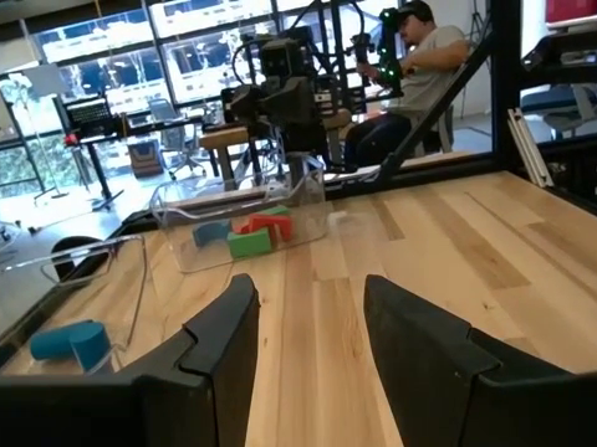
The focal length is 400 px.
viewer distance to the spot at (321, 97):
569 mm.
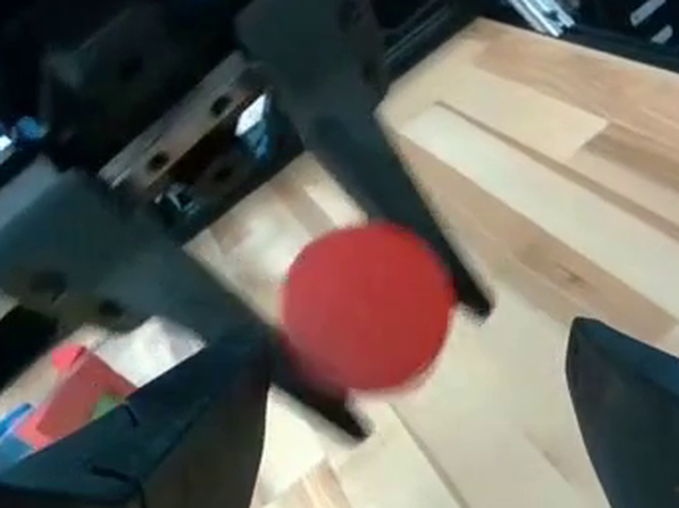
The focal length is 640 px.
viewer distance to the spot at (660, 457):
78 mm.
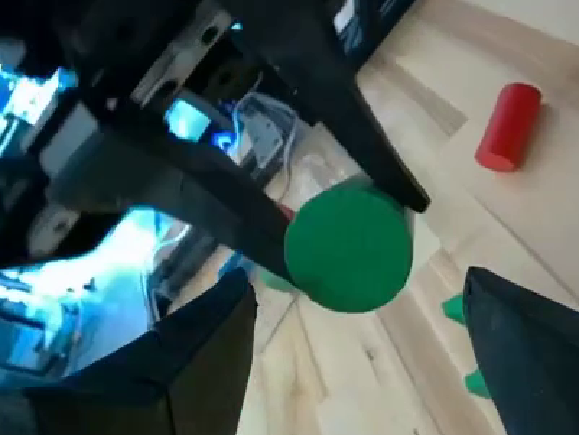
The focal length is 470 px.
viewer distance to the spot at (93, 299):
4179 mm.
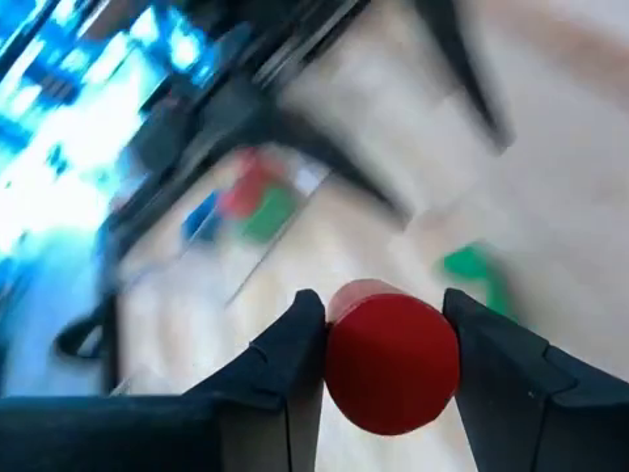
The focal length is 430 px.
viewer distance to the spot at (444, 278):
300 mm.
